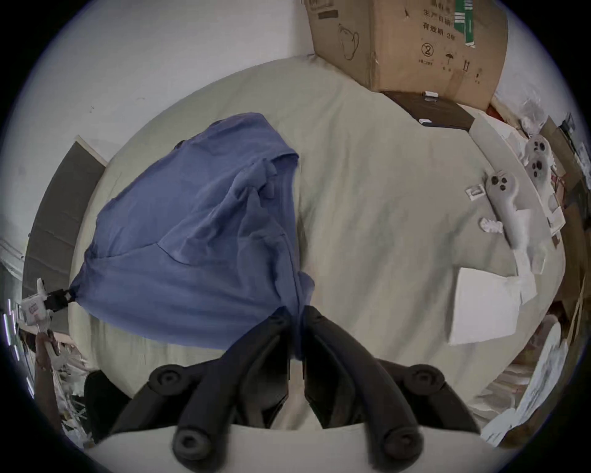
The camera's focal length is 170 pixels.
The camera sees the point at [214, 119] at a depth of 33.8 cm.
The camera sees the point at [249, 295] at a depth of 16.1 cm.
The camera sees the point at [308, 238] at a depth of 18.4 cm.
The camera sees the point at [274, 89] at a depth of 35.1 cm.
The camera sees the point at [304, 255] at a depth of 17.8 cm.
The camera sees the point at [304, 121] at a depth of 26.3 cm.
